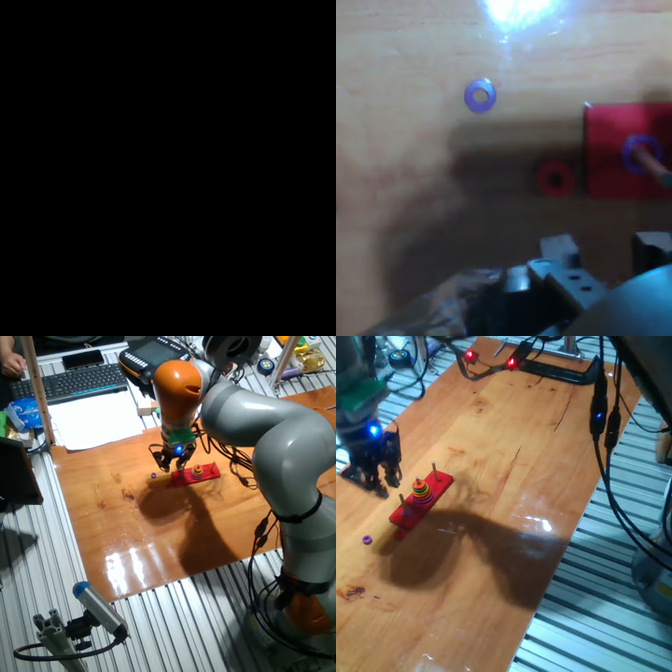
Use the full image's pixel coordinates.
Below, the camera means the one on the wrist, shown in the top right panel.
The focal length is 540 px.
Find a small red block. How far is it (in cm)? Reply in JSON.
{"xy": [555, 177], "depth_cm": 33.9}
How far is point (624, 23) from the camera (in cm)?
32.5
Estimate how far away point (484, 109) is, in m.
0.329
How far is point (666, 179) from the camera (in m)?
0.266
